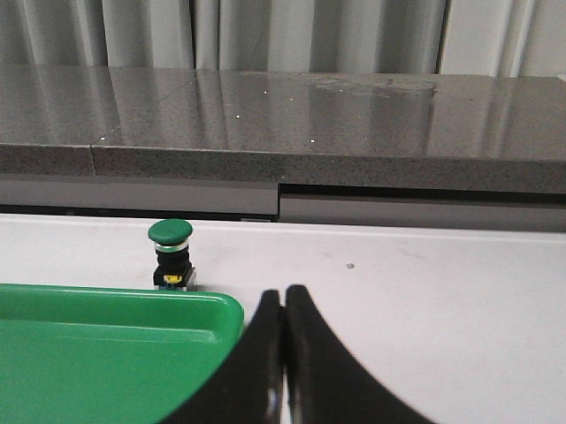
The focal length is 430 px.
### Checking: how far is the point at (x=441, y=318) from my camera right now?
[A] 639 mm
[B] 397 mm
B

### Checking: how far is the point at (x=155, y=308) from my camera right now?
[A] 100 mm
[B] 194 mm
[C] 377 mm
C

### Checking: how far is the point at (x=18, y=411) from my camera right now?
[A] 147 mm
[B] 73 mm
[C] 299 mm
C

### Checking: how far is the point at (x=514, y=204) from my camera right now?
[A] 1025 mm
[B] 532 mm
B

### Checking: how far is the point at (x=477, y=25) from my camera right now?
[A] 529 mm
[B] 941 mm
B

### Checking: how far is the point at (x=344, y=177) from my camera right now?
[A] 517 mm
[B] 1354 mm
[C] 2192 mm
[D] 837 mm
A

